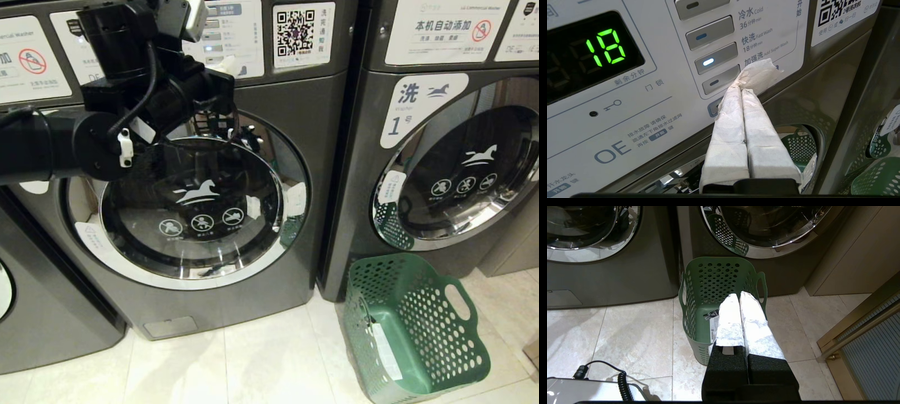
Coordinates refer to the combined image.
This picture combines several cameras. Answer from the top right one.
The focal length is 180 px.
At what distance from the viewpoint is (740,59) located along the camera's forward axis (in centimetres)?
11.4

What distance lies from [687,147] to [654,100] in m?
0.051

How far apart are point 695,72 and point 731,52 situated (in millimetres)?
25

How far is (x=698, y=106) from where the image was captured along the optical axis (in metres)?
0.115

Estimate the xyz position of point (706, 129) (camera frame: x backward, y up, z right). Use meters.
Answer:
(-0.133, -0.020, -0.013)

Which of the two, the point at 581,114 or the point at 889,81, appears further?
the point at 889,81

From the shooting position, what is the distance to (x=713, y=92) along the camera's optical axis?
0.116 metres

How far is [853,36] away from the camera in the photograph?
0.651 feet

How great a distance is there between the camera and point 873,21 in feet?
0.669

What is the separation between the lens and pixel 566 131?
0.081 metres

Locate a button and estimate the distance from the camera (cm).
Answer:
(720, 79), 11.4 cm

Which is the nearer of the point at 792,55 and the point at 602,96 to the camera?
the point at 602,96

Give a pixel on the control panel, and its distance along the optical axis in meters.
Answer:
(657, 90), 0.093 meters

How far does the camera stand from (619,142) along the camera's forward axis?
0.098 meters

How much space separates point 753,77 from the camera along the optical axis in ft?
0.423

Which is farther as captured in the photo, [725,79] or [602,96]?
[725,79]

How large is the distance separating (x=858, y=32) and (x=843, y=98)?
0.120 metres

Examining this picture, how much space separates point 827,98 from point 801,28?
148 millimetres

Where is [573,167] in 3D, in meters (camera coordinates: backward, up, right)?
(-0.093, -0.034, -0.078)
